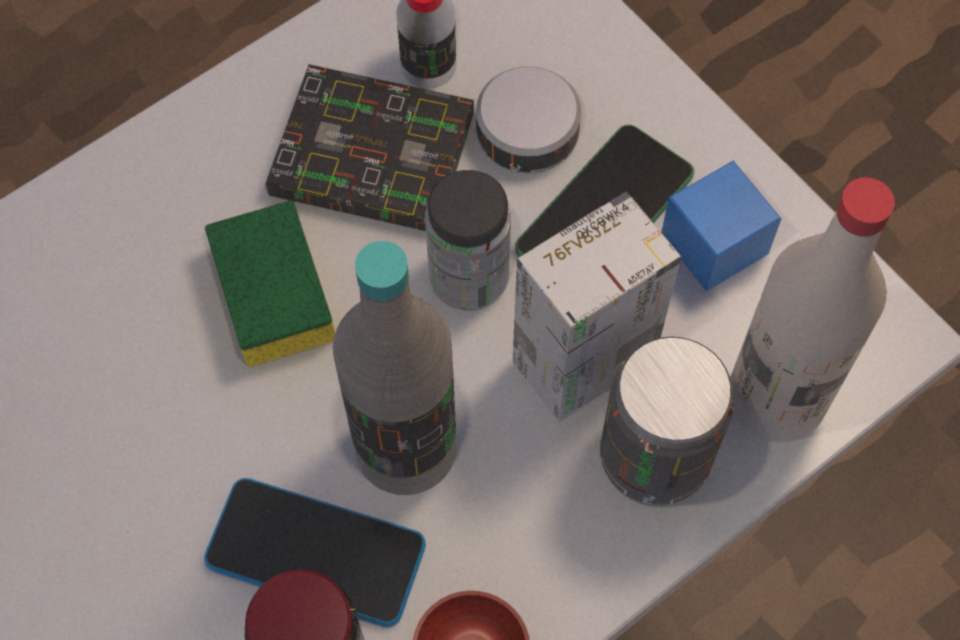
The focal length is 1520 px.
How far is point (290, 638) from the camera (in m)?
0.955
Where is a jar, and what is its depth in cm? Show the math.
Position in the image: (665, 420)
Opposite edges: (609, 398), (721, 443)
Apparent size = √((721 − 609)² + (443 − 398)²) = 121 px
True size ≈ 8.1 cm
Distance from the camera = focal length × true size / apparent size = 1520 × 8.1 / 121 = 101.8 cm
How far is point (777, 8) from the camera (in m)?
2.070
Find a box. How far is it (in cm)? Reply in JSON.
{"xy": [590, 302], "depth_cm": 99.6}
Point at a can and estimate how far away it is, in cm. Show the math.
Position in the image: (528, 119)
Opposite edges: (528, 66), (528, 172)
Apparent size = 172 − 66 = 106 px
True size ≈ 8.8 cm
Distance from the camera = focal length × true size / apparent size = 1520 × 8.8 / 106 = 126.2 cm
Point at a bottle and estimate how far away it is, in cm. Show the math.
Position in the image: (813, 319)
Opposite edges: (766, 282), (869, 334)
Apparent size = √((869 − 766)² + (334 − 282)²) = 115 px
True size ≈ 7.3 cm
Distance from the camera = focal length × true size / apparent size = 1520 × 7.3 / 115 = 96.5 cm
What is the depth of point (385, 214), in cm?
120.5
